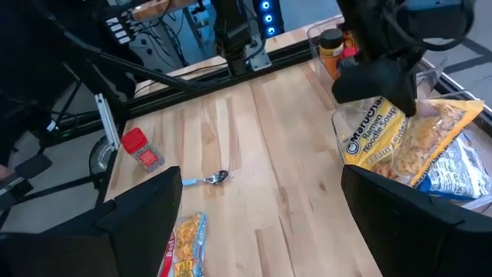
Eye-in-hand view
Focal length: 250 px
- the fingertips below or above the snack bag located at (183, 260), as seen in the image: Above
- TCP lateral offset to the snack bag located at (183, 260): Left by 9.9cm
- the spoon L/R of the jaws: Left
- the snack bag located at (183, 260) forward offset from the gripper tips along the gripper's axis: 17.9cm
